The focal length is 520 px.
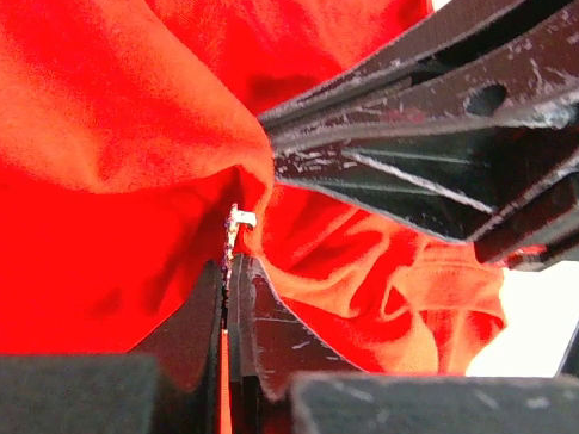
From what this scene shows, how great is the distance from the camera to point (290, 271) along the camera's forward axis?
0.18 meters

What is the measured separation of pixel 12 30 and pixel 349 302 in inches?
5.66

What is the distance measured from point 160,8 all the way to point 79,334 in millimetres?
95

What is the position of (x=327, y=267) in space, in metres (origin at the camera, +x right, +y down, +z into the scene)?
(0.013, 0.018, 0.185)

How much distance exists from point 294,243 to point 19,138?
98 mm

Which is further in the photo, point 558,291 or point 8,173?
point 558,291

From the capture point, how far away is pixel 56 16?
0.12 meters

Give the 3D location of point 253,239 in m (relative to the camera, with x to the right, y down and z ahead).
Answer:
(-0.011, 0.006, 0.150)

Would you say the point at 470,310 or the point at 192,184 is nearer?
the point at 192,184

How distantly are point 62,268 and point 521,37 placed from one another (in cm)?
12.6

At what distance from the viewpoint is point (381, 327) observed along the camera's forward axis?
20.9cm

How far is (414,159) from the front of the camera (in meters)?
0.16

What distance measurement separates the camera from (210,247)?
0.15 meters

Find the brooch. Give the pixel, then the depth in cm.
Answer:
(234, 225), 14.6 cm

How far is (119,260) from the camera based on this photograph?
14.1 centimetres

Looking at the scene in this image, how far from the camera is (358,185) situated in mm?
174

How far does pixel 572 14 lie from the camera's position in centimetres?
11.0

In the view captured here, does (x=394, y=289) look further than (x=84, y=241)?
Yes
